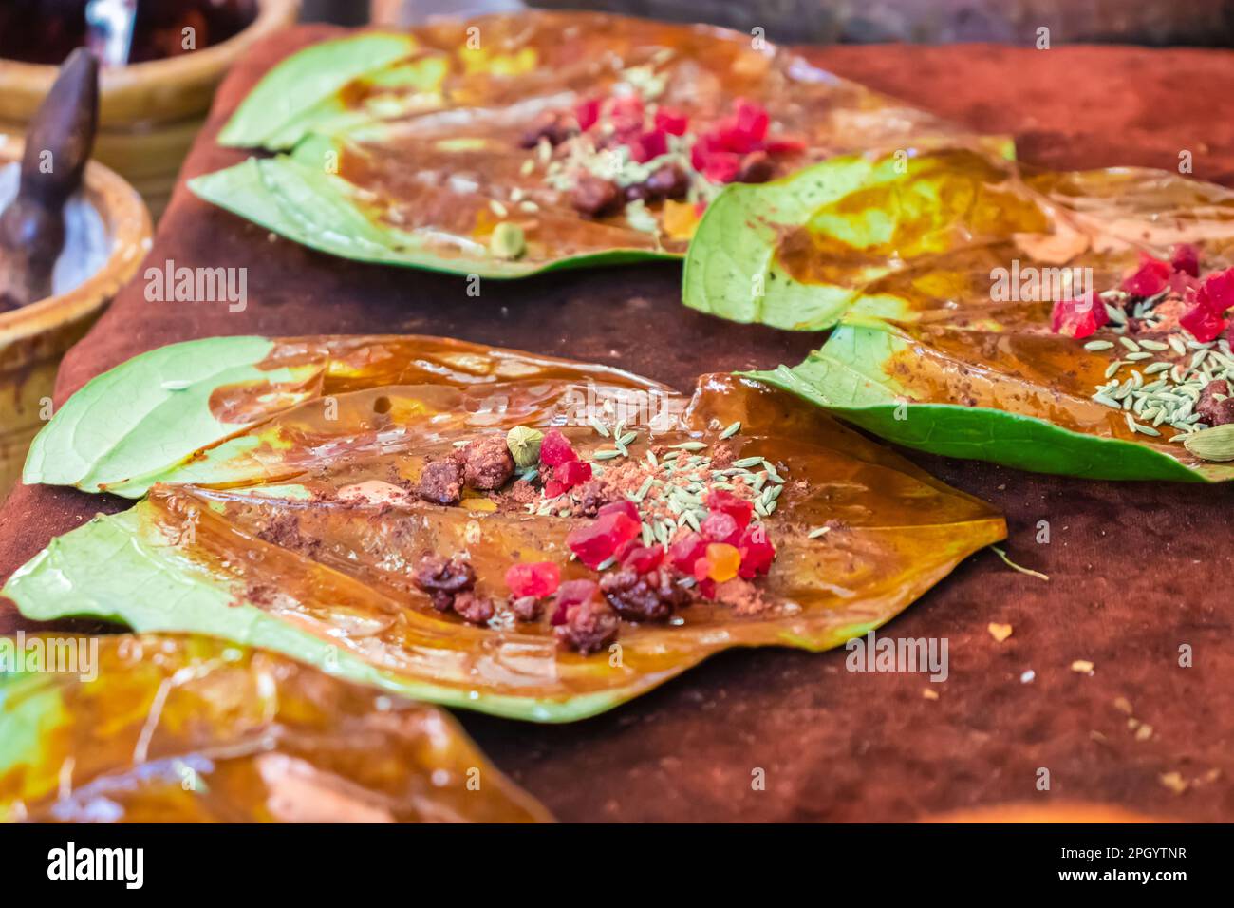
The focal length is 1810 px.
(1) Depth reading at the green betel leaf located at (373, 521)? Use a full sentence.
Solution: The picture puts the green betel leaf located at (373, 521) at a depth of 265 mm.
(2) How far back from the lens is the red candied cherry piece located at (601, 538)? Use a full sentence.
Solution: The estimated depth of the red candied cherry piece located at (601, 538) from the camera is 256 mm.
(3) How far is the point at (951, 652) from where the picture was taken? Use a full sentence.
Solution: As far as I can tell, the point at (951, 652) is 251 mm from the camera.
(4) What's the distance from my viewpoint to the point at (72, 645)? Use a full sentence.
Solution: The picture puts the point at (72, 645) at a depth of 246 mm.
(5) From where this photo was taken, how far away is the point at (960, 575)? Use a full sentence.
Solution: The picture puts the point at (960, 575) at a depth of 263 mm.
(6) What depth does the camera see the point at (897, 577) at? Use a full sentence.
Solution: The point at (897, 577) lies at roughly 257 mm from the camera.
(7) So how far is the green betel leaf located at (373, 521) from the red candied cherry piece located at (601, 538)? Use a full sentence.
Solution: Between the green betel leaf located at (373, 521) and the red candied cherry piece located at (601, 538), the distance is 35 mm.
